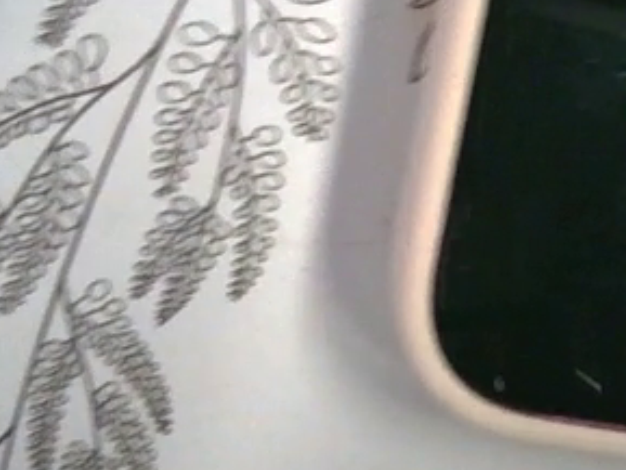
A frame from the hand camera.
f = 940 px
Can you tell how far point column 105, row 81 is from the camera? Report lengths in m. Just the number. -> 0.096
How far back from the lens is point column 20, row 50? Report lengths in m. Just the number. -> 0.096
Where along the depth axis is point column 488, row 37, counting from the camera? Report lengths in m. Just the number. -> 0.087
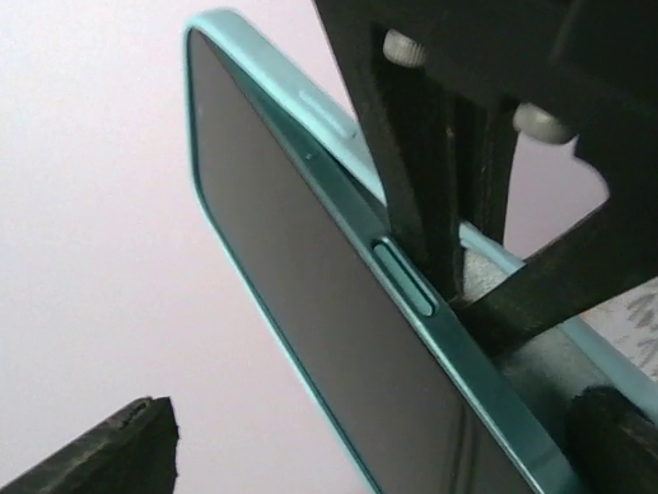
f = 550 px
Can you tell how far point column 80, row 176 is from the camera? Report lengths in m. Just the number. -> 0.390
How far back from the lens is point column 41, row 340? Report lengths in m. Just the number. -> 0.422
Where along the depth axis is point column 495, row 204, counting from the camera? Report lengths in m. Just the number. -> 0.110
